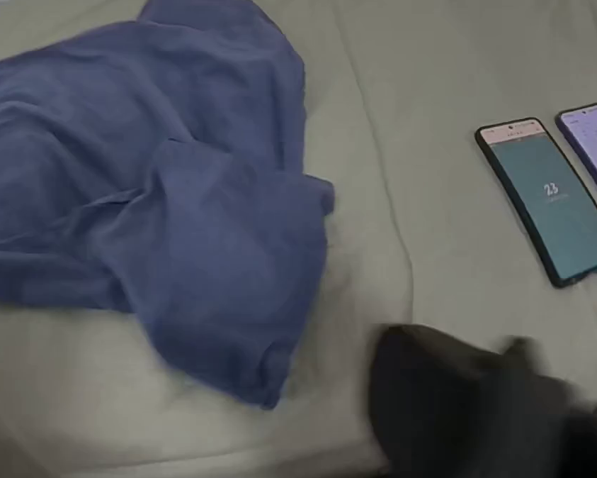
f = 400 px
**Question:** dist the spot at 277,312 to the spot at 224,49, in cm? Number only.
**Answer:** 30.4

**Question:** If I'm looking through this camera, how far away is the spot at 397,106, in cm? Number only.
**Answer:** 37.8

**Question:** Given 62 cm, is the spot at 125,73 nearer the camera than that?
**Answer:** Yes

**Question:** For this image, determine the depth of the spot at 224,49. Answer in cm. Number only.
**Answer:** 40.6

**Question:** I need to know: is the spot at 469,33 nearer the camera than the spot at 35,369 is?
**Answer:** No

